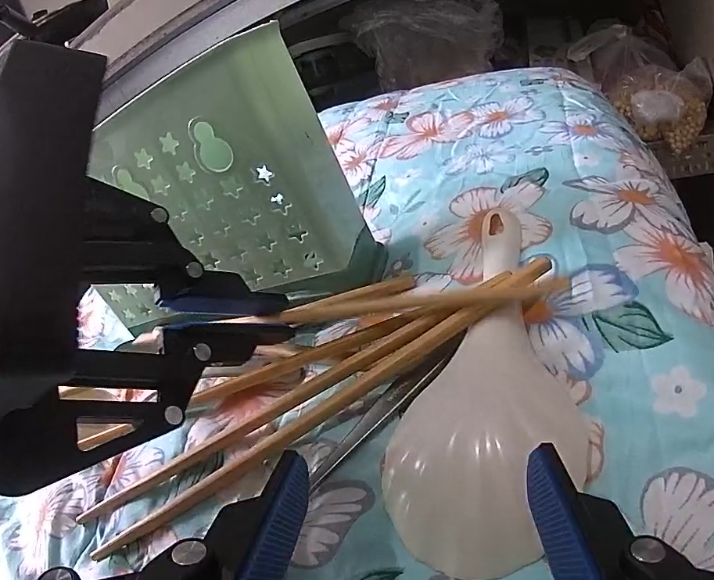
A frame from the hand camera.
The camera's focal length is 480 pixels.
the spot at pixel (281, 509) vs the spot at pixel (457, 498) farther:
spot at pixel (457, 498)
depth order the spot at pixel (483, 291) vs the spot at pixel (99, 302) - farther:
spot at pixel (99, 302)
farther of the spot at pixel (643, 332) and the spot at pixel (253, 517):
spot at pixel (643, 332)
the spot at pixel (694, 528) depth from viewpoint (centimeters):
8.9
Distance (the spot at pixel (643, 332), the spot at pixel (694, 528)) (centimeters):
7.0
